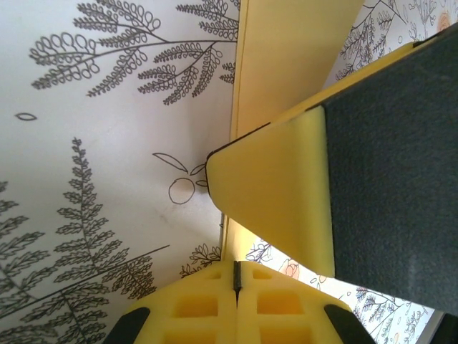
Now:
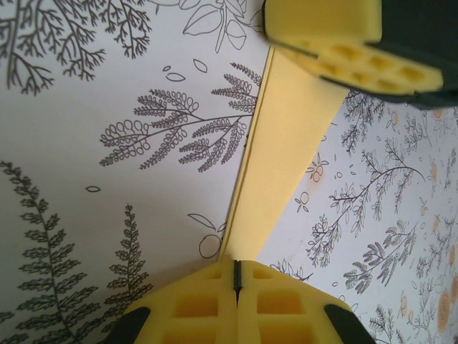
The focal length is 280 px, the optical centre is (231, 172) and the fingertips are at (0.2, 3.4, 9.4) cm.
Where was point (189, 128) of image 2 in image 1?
[149, 51]
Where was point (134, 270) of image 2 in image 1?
[89, 215]
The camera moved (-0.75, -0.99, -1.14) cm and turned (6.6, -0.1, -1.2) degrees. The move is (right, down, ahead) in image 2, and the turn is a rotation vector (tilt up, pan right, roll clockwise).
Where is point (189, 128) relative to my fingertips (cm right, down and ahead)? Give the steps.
Same point in image 1: (149, 51)
Lens distortion: small
Without the rotation = (149, 51) rotated by (-6.6, 0.1, 1.2) degrees = (155, 86)
Shift in y = 86 - 128 = -42 px
Pixels from centre = 86 - 172 = -86 px
Depth = (focal length × move down - pixels from centre × move ahead) / shift = (280 × (-0.99) - (-86) × (-1.14)) / (-42) = (-277.2 - 98.04) / (-42) = -375.24 / (-42) = 8.9 cm
Right of the camera = (x - centre x) × depth / focal length = (189 - 231) × 8.9 / 280 = -1.3 cm
Down from the camera = (y - centre y) × depth / focal length = (128 - 172) × 8.9 / 280 = -1.4 cm
Offset = (right, down, depth) - fingertips = (-1.3, -1.4, 8.9) - (0.2, 3.4, 9.4) = (-1.5, -4.8, -0.5) cm
Is that point where the fingertips would close? no
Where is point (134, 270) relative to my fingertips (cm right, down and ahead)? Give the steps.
Same point in image 1: (89, 215)
Lens distortion: small
Without the rotation = (89, 215) rotated by (-6.6, 0.1, 1.2) degrees = (85, 246)
Shift in x = 85 - 134 = -49 px
Pixels from centre = 85 - 231 = -146 px
Depth = (focal length × move right - pixels from centre × move ahead) / shift = (280 × (-0.75) - (-146) × (-1.14)) / (-49) = (-210 - 166.44) / (-49) = -376.44 / (-49) = 7.7 cm
Right of the camera = (x - centre x) × depth / focal length = (134 - 231) × 7.7 / 280 = -2.7 cm
Down from the camera = (y - centre y) × depth / focal length = (270 - 172) × 7.7 / 280 = 2.7 cm
Offset = (right, down, depth) - fingertips = (-2.7, 2.7, 7.7) - (0.2, 3.4, 9.4) = (-2.9, -0.7, -1.7) cm
Is that point where the fingertips would close? maybe
